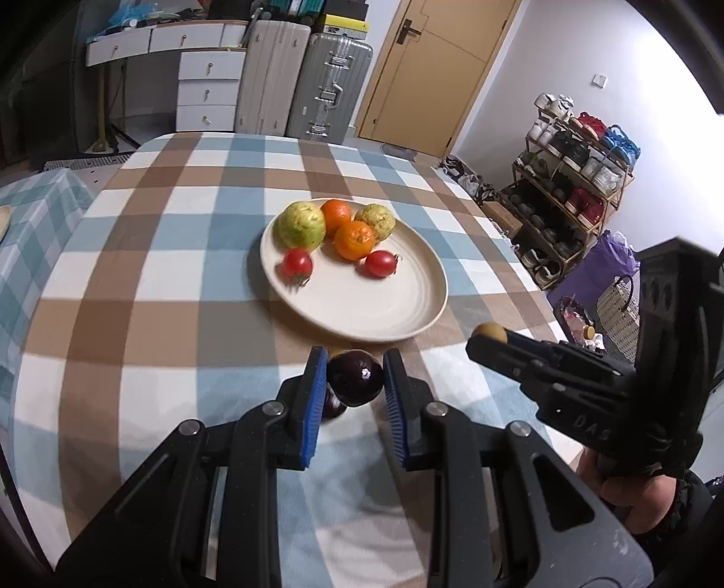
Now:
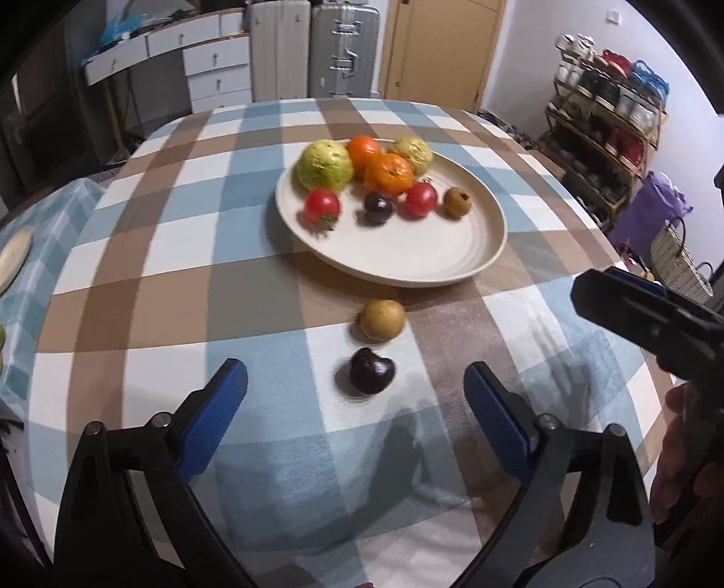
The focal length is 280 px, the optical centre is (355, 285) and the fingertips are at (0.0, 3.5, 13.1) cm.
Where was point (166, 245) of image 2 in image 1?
[157, 274]
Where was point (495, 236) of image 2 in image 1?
[437, 300]
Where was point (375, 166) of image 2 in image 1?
[345, 231]
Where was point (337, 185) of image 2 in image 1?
[312, 245]
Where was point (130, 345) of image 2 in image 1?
[126, 361]
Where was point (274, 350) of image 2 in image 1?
[253, 381]
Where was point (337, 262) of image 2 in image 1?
[306, 314]
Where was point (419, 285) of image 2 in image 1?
[369, 339]
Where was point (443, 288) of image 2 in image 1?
[388, 343]
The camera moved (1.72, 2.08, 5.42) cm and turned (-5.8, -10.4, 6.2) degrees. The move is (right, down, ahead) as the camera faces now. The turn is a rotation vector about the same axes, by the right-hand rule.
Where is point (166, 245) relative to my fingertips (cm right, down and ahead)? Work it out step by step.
Same point in image 1: (157, 274)
Lens distortion: too large to triangulate
Depth by eye ≈ 22.5 cm
Right of the camera ≈ -18.5 cm
Down from the camera ≈ -3.9 cm
From the fingertips = (right, down, depth) − fingertips = (-18.5, -3.9, 22.5) − (0.0, 3.5, 13.1) = (-18.5, -7.4, 9.4) cm
Would closing now pinch that exact spot? no
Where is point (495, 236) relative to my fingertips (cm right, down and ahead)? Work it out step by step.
Same point in image 1: (437, 300)
Lens distortion: too large to triangulate
Depth by eye ≈ 23.9 cm
Right of the camera ≈ 13.2 cm
Down from the camera ≈ -4.6 cm
From the fingertips = (right, down, depth) − fingertips = (13.2, -4.6, 23.9) − (0.0, 3.5, 13.1) = (13.2, -8.1, 10.8) cm
Would closing now pinch that exact spot? no
